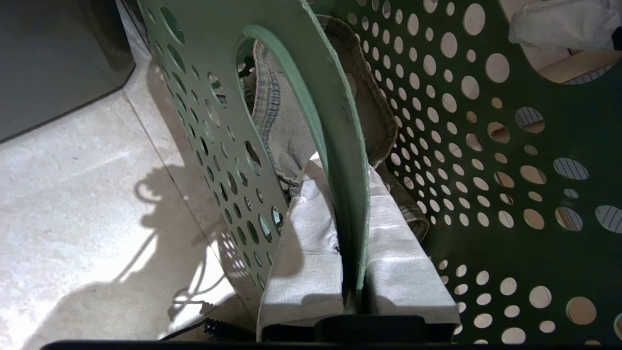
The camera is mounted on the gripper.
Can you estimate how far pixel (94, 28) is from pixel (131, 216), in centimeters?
The distance of pixel (131, 216) from pixel (94, 28) is about 29.8 centimetres.
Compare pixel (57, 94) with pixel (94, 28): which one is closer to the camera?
Of pixel (94, 28) and pixel (57, 94), the one nearer the lens is pixel (94, 28).
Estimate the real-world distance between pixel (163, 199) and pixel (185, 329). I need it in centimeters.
Going straight from pixel (163, 199) to pixel (185, 329) covers 23.2 centimetres.
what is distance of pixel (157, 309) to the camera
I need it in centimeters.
Along the camera's viewing axis, pixel (157, 309) is 54.0 centimetres out.
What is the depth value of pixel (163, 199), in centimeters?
The depth at pixel (163, 199) is 57.8 centimetres.
